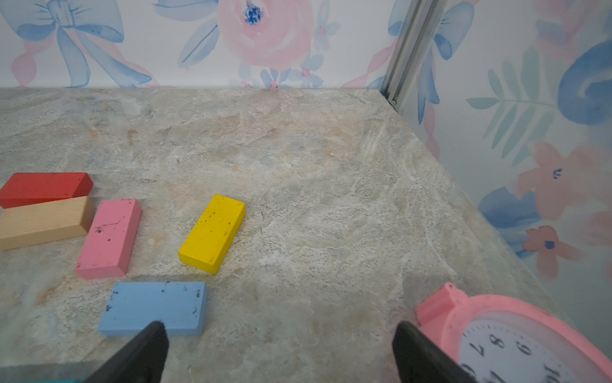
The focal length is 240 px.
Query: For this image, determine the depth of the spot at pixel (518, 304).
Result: 164 mm
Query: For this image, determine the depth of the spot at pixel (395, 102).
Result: 475 mm
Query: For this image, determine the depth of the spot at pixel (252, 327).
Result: 161 mm
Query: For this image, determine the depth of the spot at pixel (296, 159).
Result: 283 mm
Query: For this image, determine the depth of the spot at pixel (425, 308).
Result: 179 mm
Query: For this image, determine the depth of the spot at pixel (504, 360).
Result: 152 mm
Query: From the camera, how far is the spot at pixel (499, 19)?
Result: 309 mm
